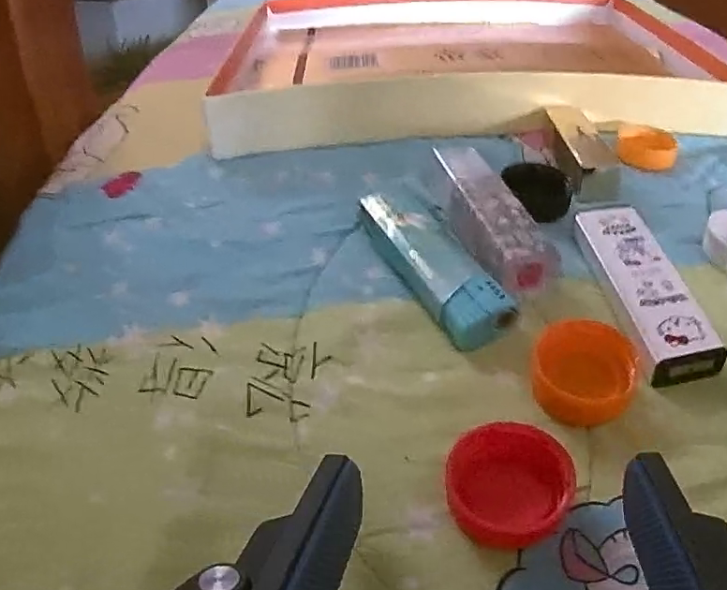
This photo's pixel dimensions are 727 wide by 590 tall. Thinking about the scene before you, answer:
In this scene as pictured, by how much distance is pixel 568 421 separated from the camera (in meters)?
0.144

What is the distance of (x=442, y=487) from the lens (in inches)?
5.34

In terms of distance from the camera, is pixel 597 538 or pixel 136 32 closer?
pixel 597 538

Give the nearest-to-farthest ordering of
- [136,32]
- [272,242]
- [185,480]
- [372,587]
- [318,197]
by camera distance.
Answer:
1. [372,587]
2. [185,480]
3. [272,242]
4. [318,197]
5. [136,32]

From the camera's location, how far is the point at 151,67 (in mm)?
413

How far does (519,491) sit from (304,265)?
0.368 feet

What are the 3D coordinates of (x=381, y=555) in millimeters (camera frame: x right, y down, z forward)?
(2, 60, 123)

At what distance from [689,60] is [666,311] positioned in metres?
0.261

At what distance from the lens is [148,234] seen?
9.08 inches

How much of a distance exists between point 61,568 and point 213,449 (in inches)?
2.17

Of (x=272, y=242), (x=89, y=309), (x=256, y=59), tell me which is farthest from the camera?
(x=256, y=59)

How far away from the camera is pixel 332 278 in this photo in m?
0.200

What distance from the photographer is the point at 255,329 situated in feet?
0.599

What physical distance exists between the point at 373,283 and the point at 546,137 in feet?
0.421

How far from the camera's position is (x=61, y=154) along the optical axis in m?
0.308

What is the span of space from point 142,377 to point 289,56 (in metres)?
0.293

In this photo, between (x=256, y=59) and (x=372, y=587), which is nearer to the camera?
(x=372, y=587)

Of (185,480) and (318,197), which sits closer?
(185,480)

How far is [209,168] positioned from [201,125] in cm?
5.7

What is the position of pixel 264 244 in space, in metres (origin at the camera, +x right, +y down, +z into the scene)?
(-0.038, -0.019, 0.218)

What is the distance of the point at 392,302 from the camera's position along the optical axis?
0.189 meters

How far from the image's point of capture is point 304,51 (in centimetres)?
39.4

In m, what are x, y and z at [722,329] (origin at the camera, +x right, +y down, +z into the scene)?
(0.117, 0.011, 0.163)
